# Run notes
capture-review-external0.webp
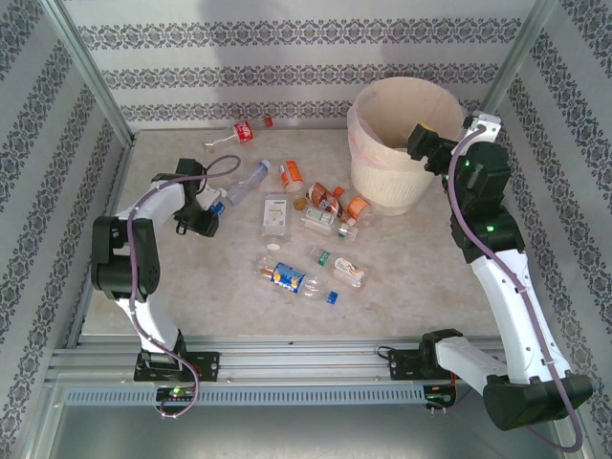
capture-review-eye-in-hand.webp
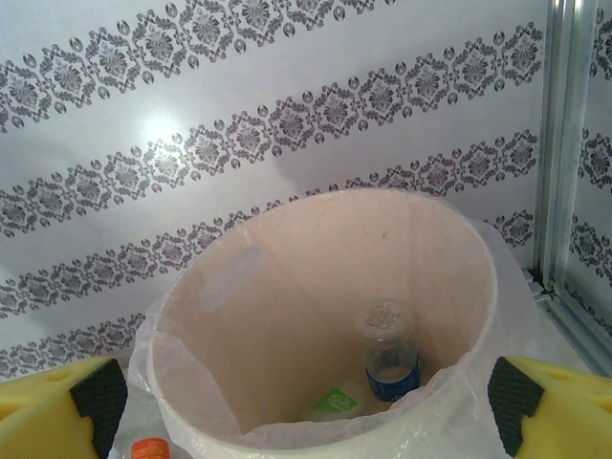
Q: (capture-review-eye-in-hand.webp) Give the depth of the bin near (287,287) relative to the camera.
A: 43.2 cm
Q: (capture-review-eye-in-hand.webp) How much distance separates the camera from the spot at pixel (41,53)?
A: 42.9 cm
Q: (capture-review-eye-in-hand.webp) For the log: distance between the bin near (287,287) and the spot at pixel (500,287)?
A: 24.7 cm
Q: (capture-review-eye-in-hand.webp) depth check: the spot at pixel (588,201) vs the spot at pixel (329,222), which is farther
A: The spot at pixel (588,201)
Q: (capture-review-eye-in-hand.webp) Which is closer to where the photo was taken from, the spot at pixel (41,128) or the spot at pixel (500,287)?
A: The spot at pixel (500,287)
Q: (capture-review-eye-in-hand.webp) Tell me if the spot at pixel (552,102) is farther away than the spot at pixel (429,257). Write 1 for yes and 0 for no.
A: 1
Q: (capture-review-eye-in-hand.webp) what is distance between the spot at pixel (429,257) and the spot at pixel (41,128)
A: 49.4 cm
